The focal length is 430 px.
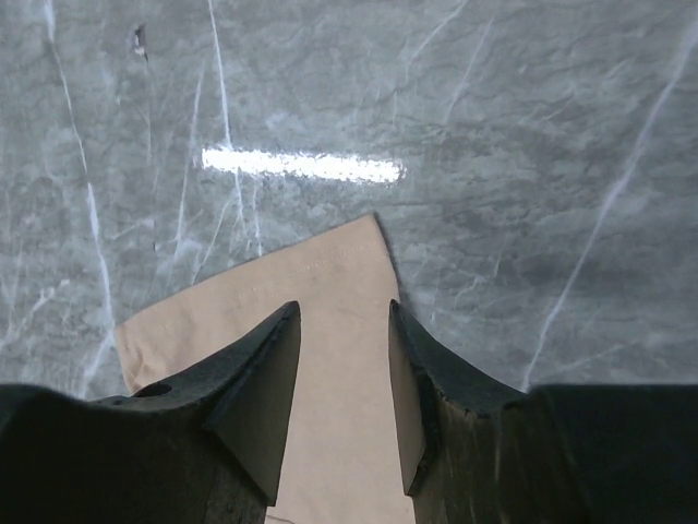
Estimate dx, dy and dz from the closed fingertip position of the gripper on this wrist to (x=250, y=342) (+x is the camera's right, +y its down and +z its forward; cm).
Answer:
(-2.1, 0.2, -4.4)

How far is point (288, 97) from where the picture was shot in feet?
0.679

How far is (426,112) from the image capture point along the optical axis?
0.191m

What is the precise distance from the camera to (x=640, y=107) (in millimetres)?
169

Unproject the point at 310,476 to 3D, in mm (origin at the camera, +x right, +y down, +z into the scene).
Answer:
(-28, 127, 250)

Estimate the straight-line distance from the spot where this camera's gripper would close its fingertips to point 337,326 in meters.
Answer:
0.078

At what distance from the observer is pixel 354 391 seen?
23.0 cm

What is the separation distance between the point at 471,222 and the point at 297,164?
89 millimetres

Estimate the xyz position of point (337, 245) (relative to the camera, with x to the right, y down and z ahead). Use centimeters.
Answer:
(-1.0, -0.7, 21.6)

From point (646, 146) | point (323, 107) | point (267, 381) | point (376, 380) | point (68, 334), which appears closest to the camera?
point (267, 381)

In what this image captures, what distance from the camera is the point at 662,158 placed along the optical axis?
171 mm

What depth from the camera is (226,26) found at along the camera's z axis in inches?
8.18

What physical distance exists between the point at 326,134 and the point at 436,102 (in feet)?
0.175

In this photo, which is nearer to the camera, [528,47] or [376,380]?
[528,47]

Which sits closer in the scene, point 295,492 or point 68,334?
point 295,492

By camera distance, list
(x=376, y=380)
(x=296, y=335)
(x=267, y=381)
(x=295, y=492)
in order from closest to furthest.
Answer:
(x=267, y=381), (x=296, y=335), (x=376, y=380), (x=295, y=492)

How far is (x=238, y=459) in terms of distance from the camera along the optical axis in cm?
7.6

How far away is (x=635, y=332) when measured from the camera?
7.36 inches

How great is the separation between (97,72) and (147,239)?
94mm

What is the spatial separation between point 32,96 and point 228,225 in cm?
14.3

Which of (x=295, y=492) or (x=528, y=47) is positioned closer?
(x=528, y=47)

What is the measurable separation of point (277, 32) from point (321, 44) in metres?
0.023

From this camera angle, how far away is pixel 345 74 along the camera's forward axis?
197 mm

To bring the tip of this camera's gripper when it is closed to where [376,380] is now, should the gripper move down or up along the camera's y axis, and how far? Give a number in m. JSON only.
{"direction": "down", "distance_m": 0.045}

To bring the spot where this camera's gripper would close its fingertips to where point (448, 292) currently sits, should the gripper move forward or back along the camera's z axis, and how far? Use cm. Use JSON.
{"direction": "forward", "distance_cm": 5.6}

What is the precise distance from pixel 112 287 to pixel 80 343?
52 millimetres

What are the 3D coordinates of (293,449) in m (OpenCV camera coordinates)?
(-0.037, 0.110, 0.249)
